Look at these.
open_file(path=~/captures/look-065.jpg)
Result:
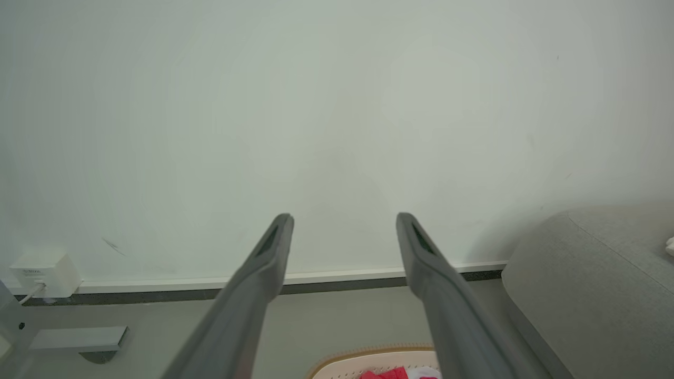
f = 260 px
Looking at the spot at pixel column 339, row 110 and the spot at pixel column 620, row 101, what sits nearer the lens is the spot at pixel column 339, row 110.
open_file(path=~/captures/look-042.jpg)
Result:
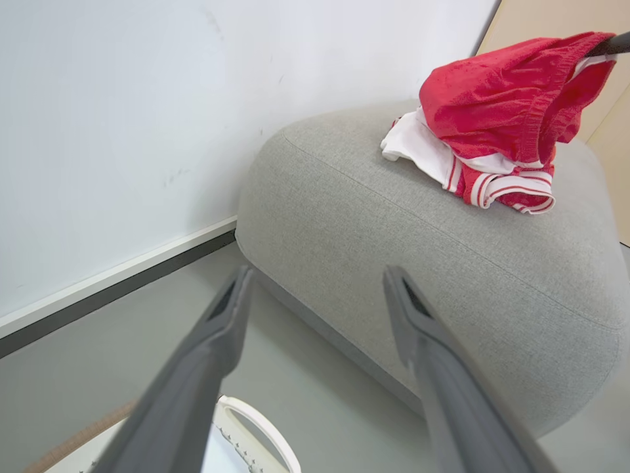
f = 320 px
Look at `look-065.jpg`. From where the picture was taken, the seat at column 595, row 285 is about four hundred twenty millimetres away.
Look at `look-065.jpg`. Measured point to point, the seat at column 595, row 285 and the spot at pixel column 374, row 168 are four hundred forty millimetres apart.
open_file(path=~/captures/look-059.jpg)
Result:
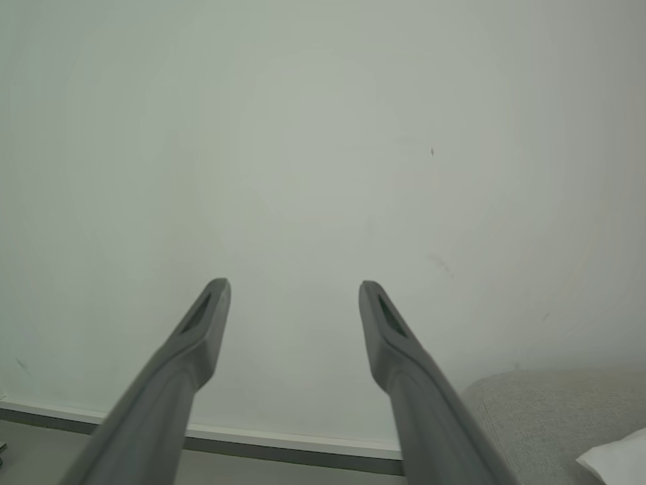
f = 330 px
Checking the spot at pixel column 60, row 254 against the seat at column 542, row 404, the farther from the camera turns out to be the spot at pixel column 60, row 254.
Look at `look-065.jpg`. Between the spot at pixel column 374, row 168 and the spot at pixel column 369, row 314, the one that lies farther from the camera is the spot at pixel column 369, row 314.
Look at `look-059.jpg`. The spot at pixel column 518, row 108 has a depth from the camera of four hundred forty-nine millimetres.
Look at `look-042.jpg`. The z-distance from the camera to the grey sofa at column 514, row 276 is three hundred fifty-five millimetres.
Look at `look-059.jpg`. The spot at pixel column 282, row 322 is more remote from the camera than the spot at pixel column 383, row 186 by seventy-six millimetres.
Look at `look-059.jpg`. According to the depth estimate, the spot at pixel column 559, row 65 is four hundred thirty-two millimetres from the camera.
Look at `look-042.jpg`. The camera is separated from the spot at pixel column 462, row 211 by three hundred ninety-seven millimetres.
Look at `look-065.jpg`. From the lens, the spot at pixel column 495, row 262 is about seven hundred forty-eight millimetres away.
